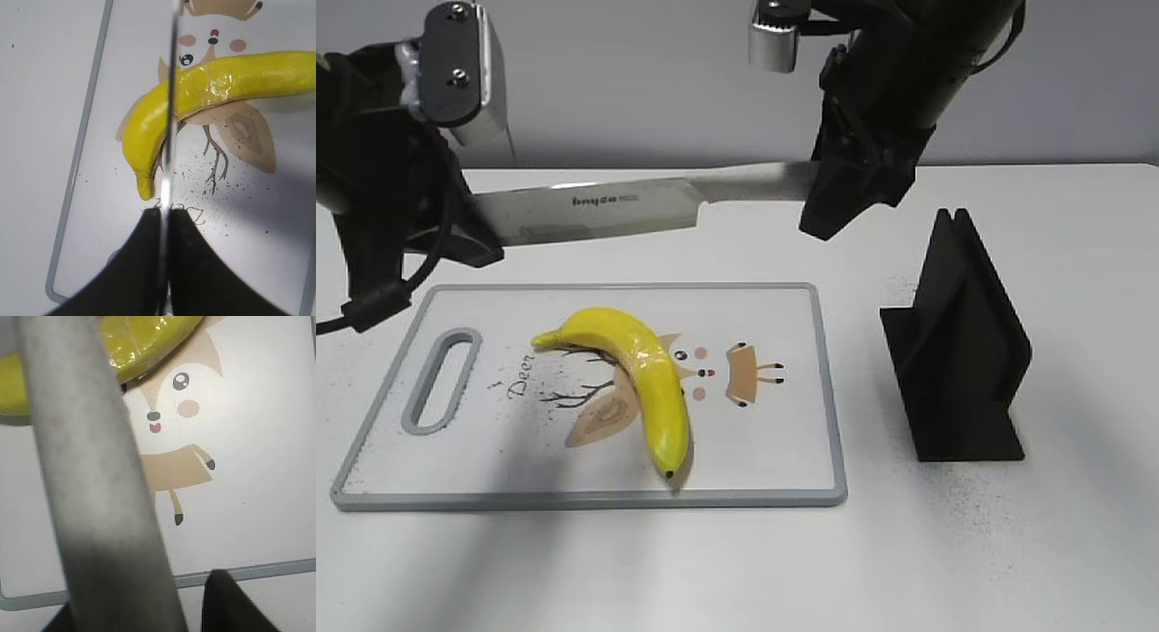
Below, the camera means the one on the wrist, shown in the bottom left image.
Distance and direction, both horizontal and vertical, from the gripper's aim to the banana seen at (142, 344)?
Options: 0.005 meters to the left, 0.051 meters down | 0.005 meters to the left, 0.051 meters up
0.005 meters to the left, 0.051 meters up
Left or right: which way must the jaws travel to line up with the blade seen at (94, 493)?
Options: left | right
left
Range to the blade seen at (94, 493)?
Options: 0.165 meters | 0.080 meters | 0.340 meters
0.080 meters
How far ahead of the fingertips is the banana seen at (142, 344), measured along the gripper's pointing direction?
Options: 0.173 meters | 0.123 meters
0.173 meters
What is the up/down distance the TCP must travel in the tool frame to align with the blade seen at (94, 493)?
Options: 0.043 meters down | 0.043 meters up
0.043 meters up
